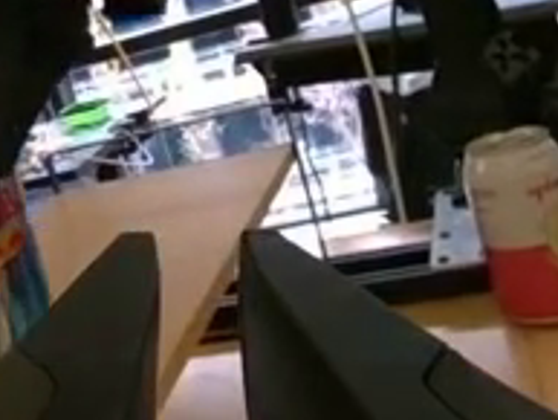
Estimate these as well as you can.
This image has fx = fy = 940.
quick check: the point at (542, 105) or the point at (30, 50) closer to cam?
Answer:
point at (30, 50)
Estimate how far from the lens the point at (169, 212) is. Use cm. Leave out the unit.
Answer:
61.5
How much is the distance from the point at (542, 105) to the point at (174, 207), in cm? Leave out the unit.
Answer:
26.5
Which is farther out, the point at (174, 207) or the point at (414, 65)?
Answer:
point at (414, 65)
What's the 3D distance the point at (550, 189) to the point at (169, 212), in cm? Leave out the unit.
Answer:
24.8
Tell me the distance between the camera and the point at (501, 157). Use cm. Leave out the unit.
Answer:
65.1
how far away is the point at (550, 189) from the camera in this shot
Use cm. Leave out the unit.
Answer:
65.0
